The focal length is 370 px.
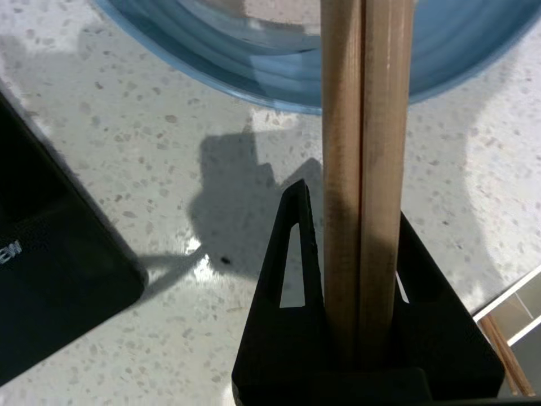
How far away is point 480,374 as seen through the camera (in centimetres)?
6.3

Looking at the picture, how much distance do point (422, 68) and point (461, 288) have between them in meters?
0.11

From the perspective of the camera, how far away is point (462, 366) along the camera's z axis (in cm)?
6.5

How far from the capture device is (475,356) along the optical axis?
0.218 feet

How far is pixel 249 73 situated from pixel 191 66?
0.076 ft

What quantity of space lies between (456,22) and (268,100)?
0.08 metres

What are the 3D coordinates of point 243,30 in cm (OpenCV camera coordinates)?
(-1.0, -6.9, 14.7)

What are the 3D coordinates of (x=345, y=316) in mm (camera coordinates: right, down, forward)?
(16, 24, 77)

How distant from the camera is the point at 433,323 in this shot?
7.4cm

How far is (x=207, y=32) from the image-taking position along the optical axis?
5.55 inches

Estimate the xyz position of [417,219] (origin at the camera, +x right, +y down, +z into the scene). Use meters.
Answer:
(0.071, 0.008, 0.172)

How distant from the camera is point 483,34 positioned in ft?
0.43

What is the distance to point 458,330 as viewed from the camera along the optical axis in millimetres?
72

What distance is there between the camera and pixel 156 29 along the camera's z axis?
13.0 cm

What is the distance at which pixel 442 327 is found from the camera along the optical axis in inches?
2.89
